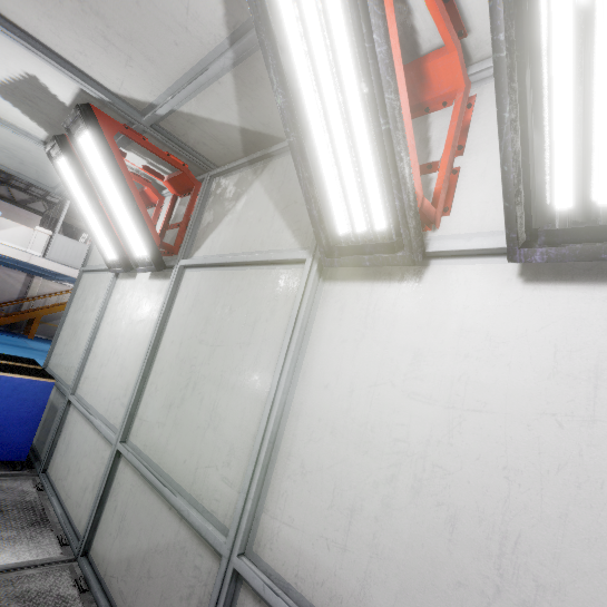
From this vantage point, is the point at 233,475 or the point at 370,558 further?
the point at 233,475

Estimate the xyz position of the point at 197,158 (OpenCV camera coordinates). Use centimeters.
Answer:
(-109, -149, 383)

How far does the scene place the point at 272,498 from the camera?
199 centimetres

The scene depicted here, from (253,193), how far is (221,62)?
1.01 m

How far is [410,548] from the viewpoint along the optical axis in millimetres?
1405

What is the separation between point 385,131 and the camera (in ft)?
4.91

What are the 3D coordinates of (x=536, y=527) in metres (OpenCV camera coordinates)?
(0.80, 0.77, 1.15)

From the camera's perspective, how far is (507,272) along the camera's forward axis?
1.51 m

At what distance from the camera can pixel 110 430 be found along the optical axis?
3.71 m

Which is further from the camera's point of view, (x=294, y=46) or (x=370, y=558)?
(x=294, y=46)

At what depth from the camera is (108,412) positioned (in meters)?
3.93

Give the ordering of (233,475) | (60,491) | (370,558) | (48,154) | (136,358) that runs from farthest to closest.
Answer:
(48,154), (60,491), (136,358), (233,475), (370,558)

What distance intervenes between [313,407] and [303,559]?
0.75 m

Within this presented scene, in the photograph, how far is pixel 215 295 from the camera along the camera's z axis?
3.16 meters

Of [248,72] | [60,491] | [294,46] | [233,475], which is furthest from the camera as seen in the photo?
[60,491]

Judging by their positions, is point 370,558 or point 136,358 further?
point 136,358

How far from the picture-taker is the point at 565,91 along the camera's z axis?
42.6 inches

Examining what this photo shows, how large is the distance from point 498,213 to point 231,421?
2.04 meters

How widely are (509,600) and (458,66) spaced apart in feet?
7.77

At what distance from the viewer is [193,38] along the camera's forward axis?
2427mm

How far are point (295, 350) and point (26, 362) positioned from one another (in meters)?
5.47

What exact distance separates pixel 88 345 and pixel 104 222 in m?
1.75

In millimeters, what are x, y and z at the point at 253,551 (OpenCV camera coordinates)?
(-279, 1401, 1953)
